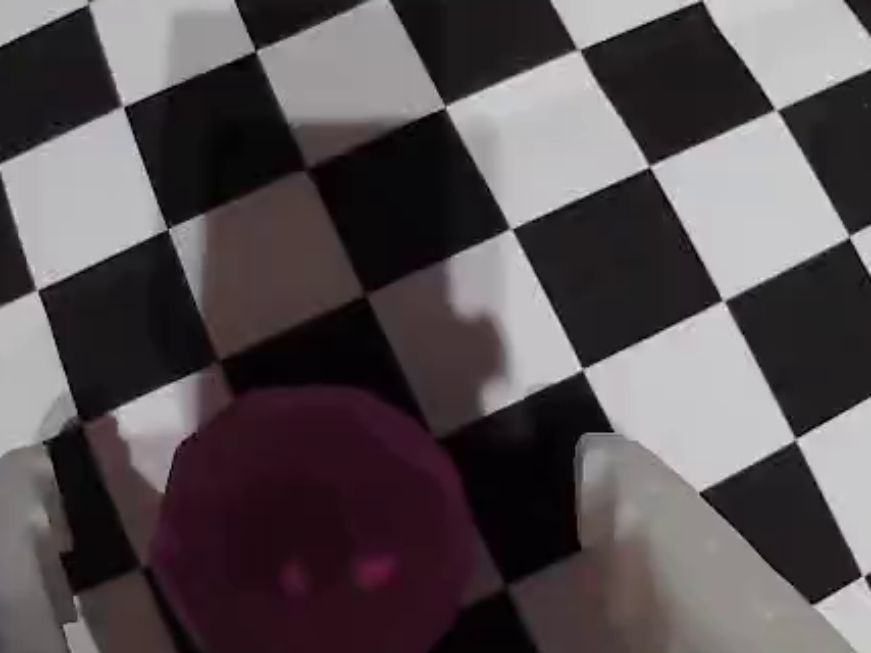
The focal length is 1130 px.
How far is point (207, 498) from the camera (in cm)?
10.6
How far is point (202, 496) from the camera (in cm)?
10.6
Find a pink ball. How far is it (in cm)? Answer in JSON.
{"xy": [313, 545], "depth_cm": 10.5}
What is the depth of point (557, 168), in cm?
14.6
